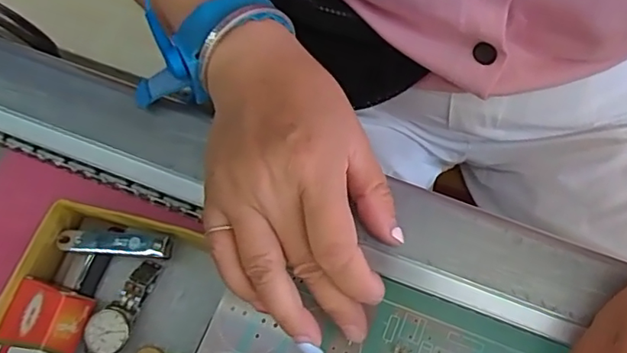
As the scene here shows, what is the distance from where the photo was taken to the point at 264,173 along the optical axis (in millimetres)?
227

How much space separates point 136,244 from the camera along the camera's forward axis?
355mm

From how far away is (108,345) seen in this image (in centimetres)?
34.0

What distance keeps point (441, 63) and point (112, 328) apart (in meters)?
0.261

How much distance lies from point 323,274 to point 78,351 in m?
0.195

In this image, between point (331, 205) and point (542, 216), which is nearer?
point (331, 205)

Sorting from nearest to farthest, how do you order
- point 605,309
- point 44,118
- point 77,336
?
1. point 605,309
2. point 44,118
3. point 77,336

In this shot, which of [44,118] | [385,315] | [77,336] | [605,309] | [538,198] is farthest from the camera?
[538,198]

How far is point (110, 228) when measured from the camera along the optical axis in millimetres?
373

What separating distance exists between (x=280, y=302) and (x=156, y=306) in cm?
15.0

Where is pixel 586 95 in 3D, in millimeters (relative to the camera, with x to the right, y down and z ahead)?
(194, -58, 359)

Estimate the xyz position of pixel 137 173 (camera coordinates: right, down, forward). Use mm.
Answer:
(-90, -1, 294)

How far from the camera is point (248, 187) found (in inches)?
9.06

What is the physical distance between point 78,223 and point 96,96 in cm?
11.3

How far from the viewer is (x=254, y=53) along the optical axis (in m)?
0.266

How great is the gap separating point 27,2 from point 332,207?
0.480m

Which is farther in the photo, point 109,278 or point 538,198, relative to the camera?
point 538,198

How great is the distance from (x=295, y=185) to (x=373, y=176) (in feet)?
0.143

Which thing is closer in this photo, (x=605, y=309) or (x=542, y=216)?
(x=605, y=309)

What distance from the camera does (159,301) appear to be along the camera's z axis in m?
0.355

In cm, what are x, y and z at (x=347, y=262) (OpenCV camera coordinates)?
(1.4, 3.5, 21.9)

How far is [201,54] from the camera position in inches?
10.73

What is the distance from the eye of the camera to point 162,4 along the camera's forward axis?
0.293m
